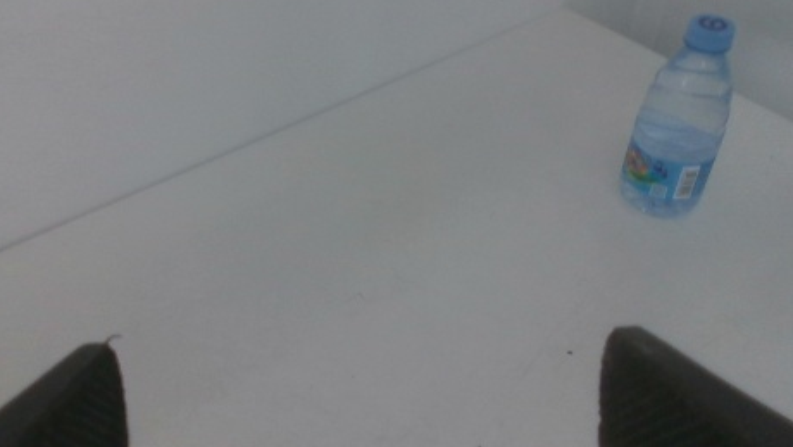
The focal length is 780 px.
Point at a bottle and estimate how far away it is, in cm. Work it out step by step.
Location: (680, 121)
Edges: (649, 210), (721, 18)
Apparent size = √((721 - 649)² + (210 - 18)²) = 205 px
Actual size ≈ 15.8 cm
Depth = focal length × actual size / apparent size = 780 × 15.8 / 205 = 60.1 cm
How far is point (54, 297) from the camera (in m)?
0.607
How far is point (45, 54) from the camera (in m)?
0.576
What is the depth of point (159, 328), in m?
0.580
